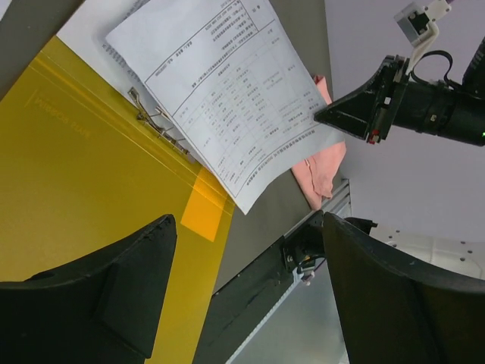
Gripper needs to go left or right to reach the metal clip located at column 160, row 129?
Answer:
left
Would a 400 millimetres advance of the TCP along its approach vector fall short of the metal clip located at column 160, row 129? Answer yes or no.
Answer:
no
